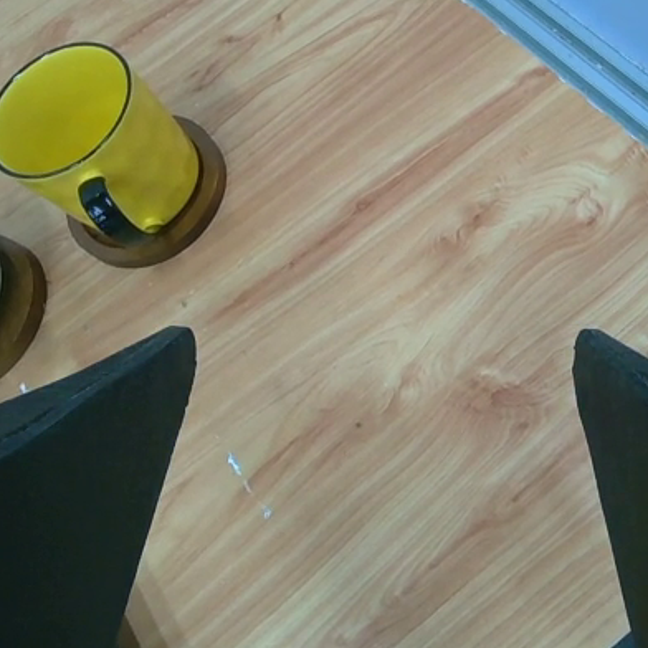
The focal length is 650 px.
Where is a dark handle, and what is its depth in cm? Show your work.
Position in the image: (95, 197)
Opposite edges: (83, 182), (133, 246)
Apparent span = √((133 - 83)² + (246 - 182)²) = 81 px
Real span ≈ 4.0 cm
Distance from the camera = focal length × real span / apparent span = 650 × 4.0 / 81 = 32.1 cm
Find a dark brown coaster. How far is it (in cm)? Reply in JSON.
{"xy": [4, 341], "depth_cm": 39.0}
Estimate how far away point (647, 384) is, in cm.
10.8
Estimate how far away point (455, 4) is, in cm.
44.0
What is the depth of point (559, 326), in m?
0.338
